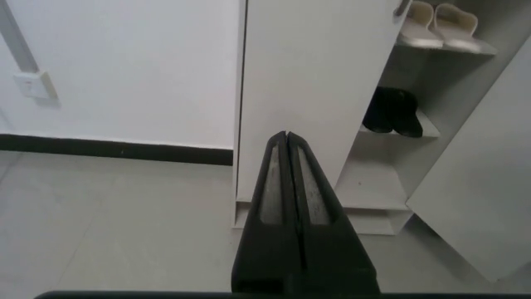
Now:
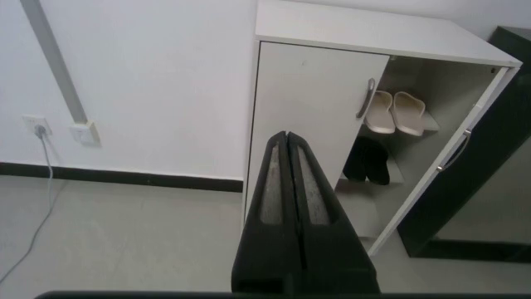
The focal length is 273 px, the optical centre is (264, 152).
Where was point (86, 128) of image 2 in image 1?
[36, 78]
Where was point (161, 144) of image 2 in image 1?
[133, 102]
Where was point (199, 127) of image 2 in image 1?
[179, 77]
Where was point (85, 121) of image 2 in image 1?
[34, 69]
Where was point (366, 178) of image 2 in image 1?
[392, 131]
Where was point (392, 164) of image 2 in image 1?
[421, 115]
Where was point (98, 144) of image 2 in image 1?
[55, 102]
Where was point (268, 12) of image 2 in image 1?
out of view
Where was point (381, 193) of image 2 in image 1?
[406, 159]
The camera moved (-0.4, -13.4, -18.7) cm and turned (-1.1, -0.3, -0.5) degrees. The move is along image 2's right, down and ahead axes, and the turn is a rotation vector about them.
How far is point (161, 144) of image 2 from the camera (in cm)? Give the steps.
Match in image 1: (133, 102)
Lens distortion: small
Without the rotation = (133, 102) rotated by (1.1, 0.3, 0.5) degrees = (135, 96)
Parallax in y = 96 - 144 = -48 px
Pixels from centre = 96 - 152 = -56 px
Depth = (focal length * move down - pixels from centre * move ahead) / parallax = (273 * (-13.4) - (-56) * (-18.7)) / (-48) = (-3658.2 - 1047.2) / (-48) = -4705.4 / (-48) = 98.0 cm
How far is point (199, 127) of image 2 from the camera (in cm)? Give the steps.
Match in image 1: (179, 77)
Lens distortion: small
Without the rotation = (179, 77) rotated by (1.1, 0.3, 0.5) degrees = (181, 71)
Parallax in y = 71 - 127 = -56 px
Pixels from centre = 71 - 152 = -81 px
Depth = (focal length * move down - pixels from centre * move ahead) / parallax = (273 * (-13.4) - (-81) * (-18.7)) / (-56) = (-3658.2 - 1514.7) / (-56) = -5172.9 / (-56) = 92.4 cm
